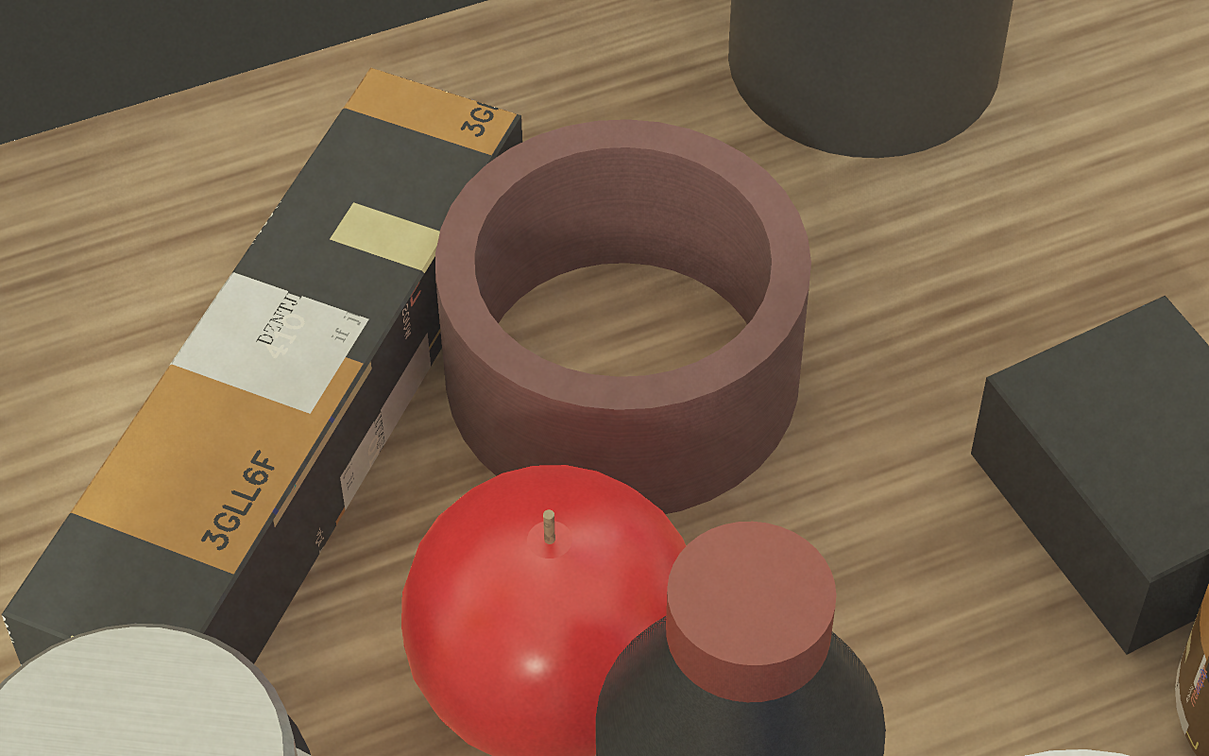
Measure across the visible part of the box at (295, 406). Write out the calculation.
Real size ≈ 5.8 cm
Endpoints: (190, 335), (374, 460)
Apparent size = √((374 - 190)² + (460 - 335)²) = 222 px
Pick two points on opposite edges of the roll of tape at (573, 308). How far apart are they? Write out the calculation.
Real size ≈ 9.3 cm
Endpoints: (438, 295), (804, 332)
Apparent size = √((804 - 438)² + (332 - 295)²) = 368 px
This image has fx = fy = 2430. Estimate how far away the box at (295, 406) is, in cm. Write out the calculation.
Depth = focal length × real size / apparent size = 2430 × 5.8 / 222 = 63.5 cm
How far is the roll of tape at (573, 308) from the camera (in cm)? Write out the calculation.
Depth = focal length × real size / apparent size = 2430 × 9.3 / 368 = 61.4 cm
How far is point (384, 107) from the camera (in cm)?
66.5
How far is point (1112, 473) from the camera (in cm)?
59.7
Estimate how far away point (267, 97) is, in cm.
72.1
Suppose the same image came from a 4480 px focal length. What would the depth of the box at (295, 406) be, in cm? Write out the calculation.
Depth = focal length × real size / apparent size = 4480 × 5.8 / 222 = 117.0 cm
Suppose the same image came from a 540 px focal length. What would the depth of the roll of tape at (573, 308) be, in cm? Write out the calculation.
Depth = focal length × real size / apparent size = 540 × 9.3 / 368 = 13.6 cm
